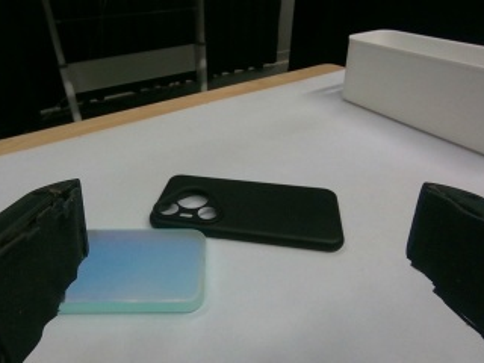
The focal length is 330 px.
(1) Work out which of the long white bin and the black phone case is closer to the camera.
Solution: the black phone case
